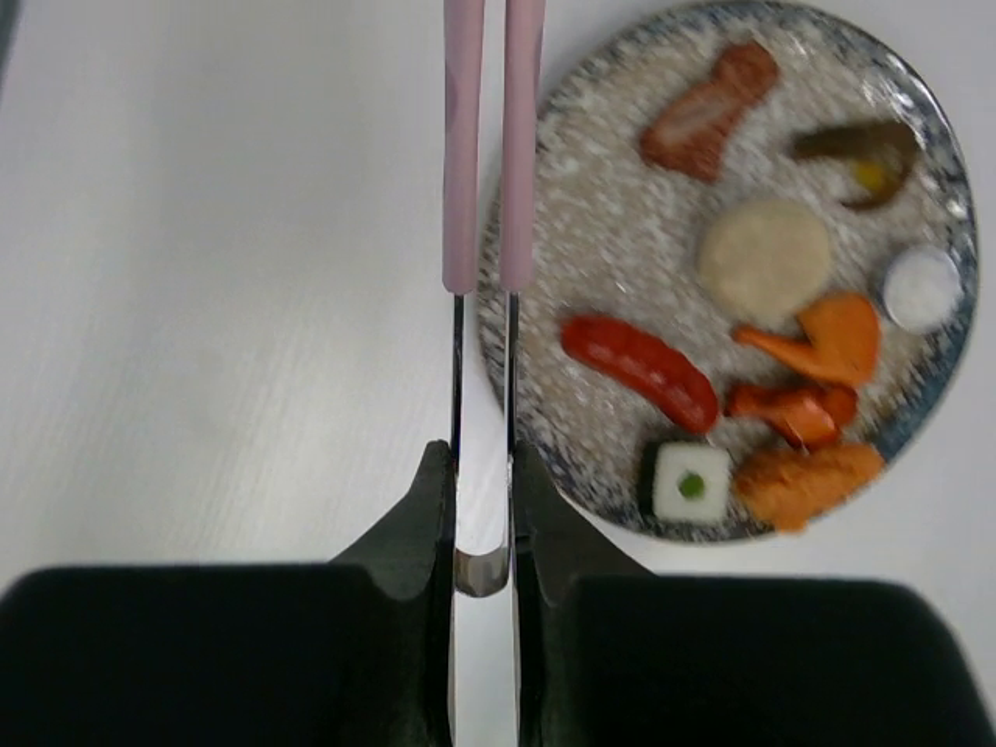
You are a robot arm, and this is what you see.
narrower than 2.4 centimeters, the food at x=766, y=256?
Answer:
No.
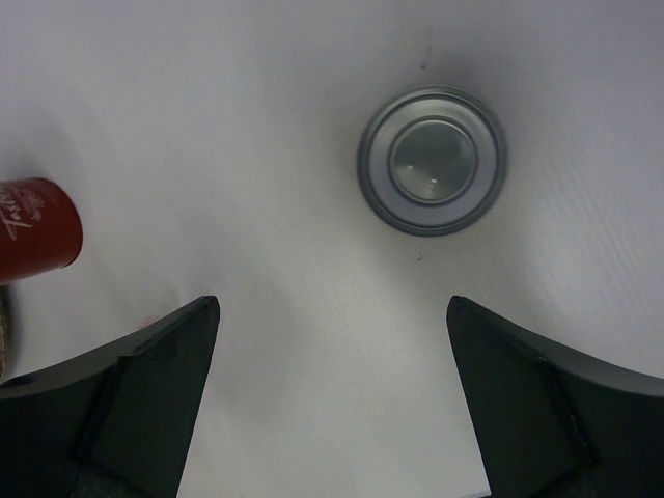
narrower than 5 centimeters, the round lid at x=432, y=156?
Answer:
No.
